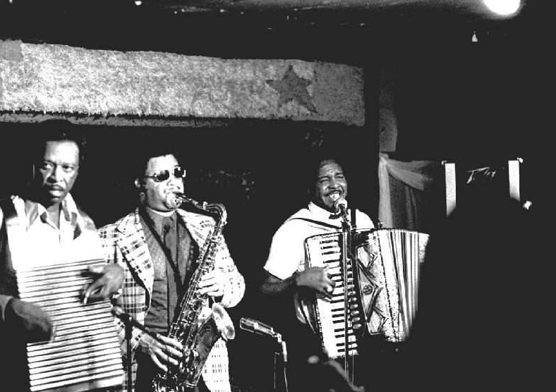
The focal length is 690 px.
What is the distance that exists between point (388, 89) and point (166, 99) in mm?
1700

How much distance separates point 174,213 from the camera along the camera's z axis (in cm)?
405

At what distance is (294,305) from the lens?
13.8ft

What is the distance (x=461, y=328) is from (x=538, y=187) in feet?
4.91

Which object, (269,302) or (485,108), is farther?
(485,108)

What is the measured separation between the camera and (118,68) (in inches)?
164

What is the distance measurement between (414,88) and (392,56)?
32cm

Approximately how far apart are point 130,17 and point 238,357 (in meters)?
2.13

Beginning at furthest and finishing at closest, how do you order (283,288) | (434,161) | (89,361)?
(434,161)
(283,288)
(89,361)

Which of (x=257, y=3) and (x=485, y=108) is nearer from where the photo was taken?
(x=257, y=3)

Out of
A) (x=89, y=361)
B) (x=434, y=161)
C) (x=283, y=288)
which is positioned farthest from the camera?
(x=434, y=161)

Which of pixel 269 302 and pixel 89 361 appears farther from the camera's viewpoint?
pixel 269 302

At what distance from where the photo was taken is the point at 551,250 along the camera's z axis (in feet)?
14.0

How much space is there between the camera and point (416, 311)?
14.0 feet

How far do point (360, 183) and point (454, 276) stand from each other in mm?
1272

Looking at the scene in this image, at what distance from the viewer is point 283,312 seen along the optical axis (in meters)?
4.27

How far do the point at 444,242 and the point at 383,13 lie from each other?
1.49 m

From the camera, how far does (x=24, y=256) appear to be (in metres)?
3.48

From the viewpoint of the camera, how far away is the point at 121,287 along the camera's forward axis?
3682 millimetres

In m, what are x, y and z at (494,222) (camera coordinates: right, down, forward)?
(1.30, 0.16, 4.17)

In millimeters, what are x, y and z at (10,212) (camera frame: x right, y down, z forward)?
(-1373, 85, 3547)

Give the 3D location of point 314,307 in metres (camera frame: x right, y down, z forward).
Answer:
(0.22, 0.67, 4.14)

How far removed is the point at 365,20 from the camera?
4.39 metres
